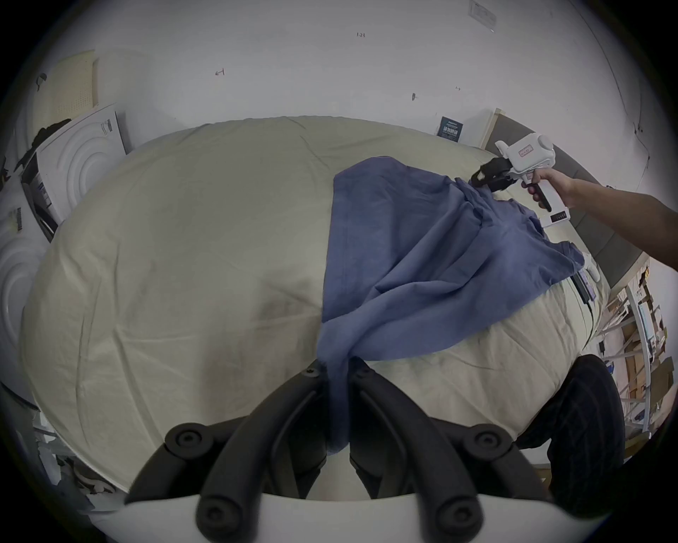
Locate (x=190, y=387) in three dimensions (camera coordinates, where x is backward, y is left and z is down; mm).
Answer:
(-117, 122, 94)

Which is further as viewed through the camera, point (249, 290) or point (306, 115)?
point (306, 115)

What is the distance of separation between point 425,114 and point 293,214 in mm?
1145

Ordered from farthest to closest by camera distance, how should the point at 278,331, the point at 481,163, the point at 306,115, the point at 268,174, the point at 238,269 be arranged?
the point at 306,115 > the point at 481,163 > the point at 268,174 > the point at 238,269 > the point at 278,331

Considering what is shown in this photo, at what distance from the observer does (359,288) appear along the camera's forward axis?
0.609 ft

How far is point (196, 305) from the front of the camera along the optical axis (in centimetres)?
15.9

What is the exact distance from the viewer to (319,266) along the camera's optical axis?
20.1 cm

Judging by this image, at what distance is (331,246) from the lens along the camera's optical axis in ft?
0.705

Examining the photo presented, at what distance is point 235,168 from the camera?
31.5cm

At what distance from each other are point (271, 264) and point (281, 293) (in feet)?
0.118

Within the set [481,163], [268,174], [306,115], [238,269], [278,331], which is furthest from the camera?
[306,115]

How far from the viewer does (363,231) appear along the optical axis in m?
0.229

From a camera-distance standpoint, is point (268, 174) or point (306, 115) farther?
point (306, 115)

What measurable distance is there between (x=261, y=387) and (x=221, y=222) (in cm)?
20.2

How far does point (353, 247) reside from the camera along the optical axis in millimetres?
214

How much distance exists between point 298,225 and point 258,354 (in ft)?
0.501

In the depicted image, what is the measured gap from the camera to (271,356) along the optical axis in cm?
14.5

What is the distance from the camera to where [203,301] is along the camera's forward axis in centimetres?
16.3

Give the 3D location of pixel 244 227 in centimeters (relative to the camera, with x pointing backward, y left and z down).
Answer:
(-22.4, 11.6, -5.5)

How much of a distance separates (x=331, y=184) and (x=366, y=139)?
32.9 cm

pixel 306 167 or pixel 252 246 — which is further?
pixel 306 167

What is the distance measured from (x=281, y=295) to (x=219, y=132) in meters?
0.699

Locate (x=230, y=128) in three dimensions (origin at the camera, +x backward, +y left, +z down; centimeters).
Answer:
(-52.4, 38.6, -50.8)
